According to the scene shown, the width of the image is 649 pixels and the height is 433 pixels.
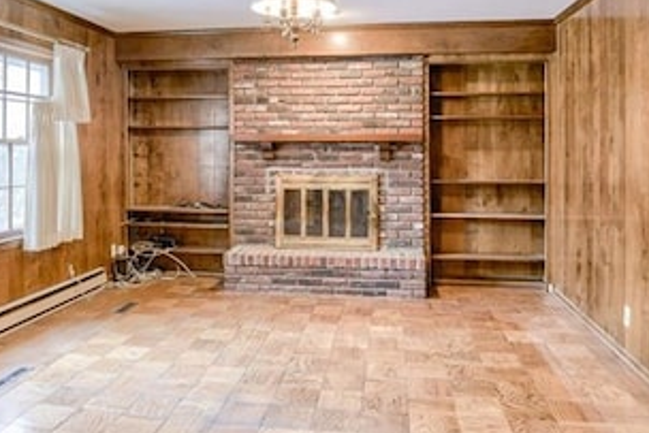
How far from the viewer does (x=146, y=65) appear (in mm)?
6275

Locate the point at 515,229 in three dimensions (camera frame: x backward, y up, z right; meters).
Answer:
(-6.47, -0.10, 1.86)

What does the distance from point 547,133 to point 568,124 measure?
2.31 ft

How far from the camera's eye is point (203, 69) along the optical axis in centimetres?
655

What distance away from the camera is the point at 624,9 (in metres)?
4.03

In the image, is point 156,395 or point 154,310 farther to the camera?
point 154,310

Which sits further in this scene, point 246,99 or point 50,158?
point 246,99

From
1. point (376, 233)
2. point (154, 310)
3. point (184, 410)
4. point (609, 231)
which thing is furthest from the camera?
point (376, 233)

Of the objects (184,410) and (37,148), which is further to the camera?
(37,148)

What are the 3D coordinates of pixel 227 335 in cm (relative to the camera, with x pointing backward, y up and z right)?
(-459, -84, -71)

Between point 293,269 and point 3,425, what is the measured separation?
3.25 meters

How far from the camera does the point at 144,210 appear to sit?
21.4 ft

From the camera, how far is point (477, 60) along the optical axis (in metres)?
6.03

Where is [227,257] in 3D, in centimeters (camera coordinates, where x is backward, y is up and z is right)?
(-605, -37, -94)

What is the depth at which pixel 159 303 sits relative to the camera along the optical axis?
17.9ft

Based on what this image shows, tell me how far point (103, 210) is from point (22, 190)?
1.23m

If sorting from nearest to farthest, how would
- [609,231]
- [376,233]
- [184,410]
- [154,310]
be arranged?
[184,410], [609,231], [154,310], [376,233]

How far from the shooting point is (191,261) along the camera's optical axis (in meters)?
6.80

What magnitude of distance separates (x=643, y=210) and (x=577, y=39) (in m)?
1.86

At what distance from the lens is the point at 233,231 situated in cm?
640

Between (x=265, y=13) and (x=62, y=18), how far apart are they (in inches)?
91.2

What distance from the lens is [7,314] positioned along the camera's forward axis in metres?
4.58

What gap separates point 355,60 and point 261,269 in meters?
2.21
